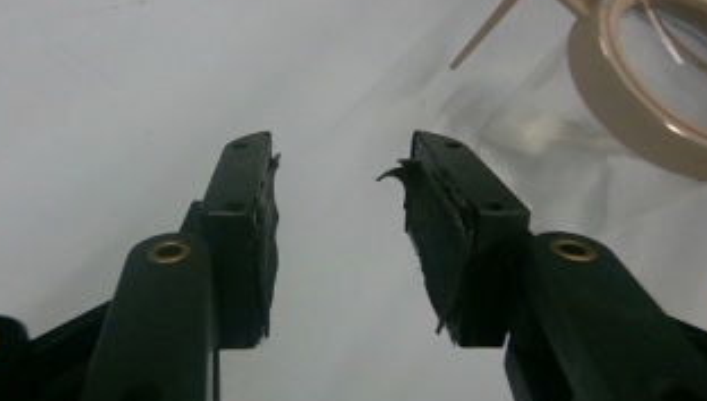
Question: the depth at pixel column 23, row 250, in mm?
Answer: Maybe 180 millimetres.

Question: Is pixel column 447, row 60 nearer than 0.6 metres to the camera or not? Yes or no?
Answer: yes

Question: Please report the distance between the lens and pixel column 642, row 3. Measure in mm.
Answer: Roughly 190 millimetres from the viewpoint.

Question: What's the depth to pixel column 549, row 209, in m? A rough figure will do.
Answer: Close to 0.25 metres.

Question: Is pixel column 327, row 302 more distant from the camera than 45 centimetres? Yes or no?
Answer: no

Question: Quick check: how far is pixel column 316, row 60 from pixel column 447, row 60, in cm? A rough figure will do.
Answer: About 8 centimetres, straight-line.

